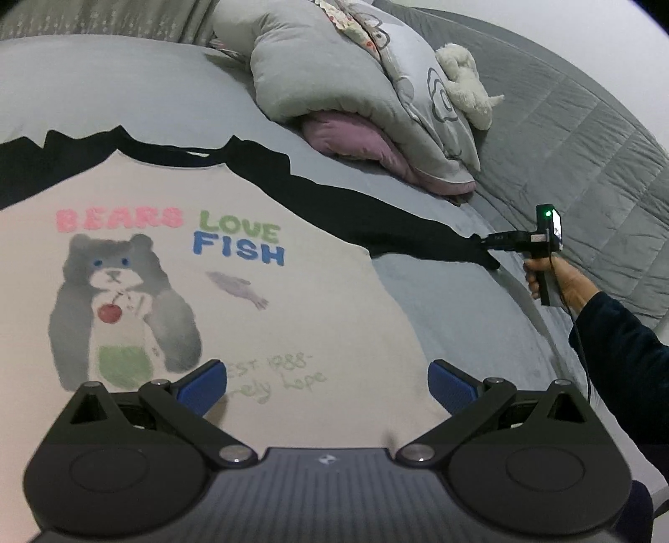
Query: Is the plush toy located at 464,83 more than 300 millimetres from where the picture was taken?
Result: yes
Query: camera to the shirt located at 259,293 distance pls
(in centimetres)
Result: approximately 22.4 centimetres
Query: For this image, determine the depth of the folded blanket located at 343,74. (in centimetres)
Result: approximately 47.3 centimetres
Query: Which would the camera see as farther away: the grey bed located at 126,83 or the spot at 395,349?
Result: the grey bed located at 126,83
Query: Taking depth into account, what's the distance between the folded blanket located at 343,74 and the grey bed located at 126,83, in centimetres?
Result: approximately 40.9 centimetres
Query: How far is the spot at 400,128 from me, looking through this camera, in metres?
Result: approximately 0.533 metres
